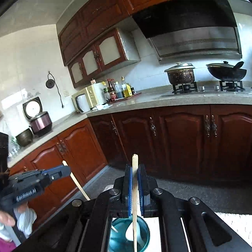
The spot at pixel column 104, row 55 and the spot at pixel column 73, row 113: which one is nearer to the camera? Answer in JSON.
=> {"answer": "spot at pixel column 104, row 55"}
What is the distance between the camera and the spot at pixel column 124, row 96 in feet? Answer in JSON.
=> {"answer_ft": 4.2}
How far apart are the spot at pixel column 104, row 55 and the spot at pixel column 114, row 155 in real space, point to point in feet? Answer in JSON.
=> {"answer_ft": 3.7}
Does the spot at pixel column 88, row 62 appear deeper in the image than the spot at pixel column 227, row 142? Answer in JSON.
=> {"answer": true}
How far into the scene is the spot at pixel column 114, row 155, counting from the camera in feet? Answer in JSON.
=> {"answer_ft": 4.3}
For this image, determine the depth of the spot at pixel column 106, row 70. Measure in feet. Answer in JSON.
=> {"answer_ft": 4.2}
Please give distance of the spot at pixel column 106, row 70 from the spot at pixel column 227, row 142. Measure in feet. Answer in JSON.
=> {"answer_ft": 4.5}
